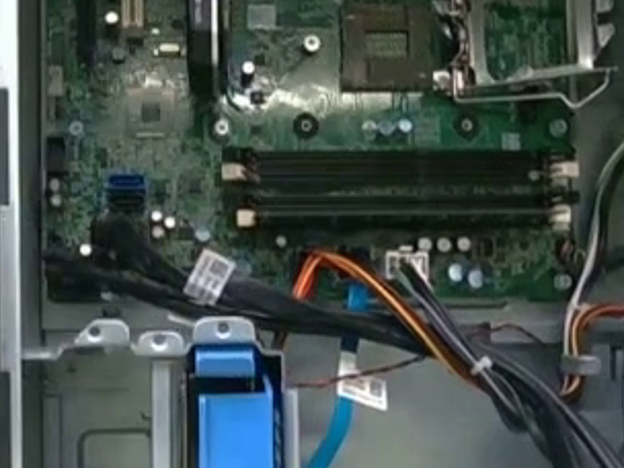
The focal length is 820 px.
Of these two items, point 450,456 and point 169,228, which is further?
point 450,456

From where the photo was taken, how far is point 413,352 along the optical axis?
0.330 metres

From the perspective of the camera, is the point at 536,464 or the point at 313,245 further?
the point at 536,464

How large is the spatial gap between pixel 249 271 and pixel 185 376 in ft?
0.458

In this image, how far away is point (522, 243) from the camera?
0.391 m

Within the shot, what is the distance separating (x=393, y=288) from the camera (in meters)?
0.331

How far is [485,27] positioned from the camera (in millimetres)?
400

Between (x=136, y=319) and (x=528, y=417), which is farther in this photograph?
(x=136, y=319)

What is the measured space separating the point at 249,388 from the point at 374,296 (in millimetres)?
119

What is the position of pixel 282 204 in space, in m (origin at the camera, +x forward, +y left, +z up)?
(0.362, 0.014, 0.013)

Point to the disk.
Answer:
(237, 421)

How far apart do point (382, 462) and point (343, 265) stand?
0.110m

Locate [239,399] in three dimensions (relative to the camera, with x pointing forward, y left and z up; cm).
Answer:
(22.5, 2.0, -4.6)

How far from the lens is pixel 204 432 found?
0.222 meters

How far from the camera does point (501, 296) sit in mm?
389

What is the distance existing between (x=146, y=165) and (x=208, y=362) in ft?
0.555

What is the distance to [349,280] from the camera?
0.345m

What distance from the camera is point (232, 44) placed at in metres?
0.383
